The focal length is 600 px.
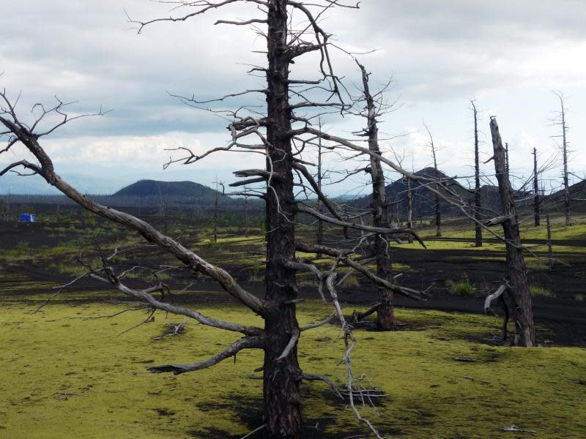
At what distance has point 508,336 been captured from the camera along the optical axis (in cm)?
1480

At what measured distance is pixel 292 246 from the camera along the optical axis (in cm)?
735

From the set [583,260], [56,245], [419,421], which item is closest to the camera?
[419,421]

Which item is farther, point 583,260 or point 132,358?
point 583,260

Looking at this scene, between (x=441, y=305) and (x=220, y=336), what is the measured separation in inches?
357

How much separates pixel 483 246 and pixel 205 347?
97.1ft

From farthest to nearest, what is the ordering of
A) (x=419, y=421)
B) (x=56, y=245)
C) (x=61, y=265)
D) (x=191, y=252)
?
(x=56, y=245), (x=61, y=265), (x=419, y=421), (x=191, y=252)

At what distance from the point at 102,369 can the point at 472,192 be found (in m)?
8.12

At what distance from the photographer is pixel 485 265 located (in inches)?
1196

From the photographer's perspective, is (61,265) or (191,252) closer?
(191,252)

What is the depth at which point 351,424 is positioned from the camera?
882 centimetres

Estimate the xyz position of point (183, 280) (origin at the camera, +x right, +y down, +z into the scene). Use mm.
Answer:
(-5449, 3043, 30016)

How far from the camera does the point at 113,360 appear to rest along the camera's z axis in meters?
12.8

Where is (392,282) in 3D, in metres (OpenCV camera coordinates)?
(2.98, 1.87, 17.97)

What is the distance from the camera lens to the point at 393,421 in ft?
28.6

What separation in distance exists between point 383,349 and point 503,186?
14.8 ft

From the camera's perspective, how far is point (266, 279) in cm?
755

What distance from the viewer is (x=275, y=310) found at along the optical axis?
24.1 ft

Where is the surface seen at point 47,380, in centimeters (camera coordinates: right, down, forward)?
(-453, 297, 1112)

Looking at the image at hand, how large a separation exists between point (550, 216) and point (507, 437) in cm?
5474

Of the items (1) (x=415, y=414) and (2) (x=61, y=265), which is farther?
(2) (x=61, y=265)

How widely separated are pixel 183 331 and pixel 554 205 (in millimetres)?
9664

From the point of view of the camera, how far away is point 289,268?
7.21 m
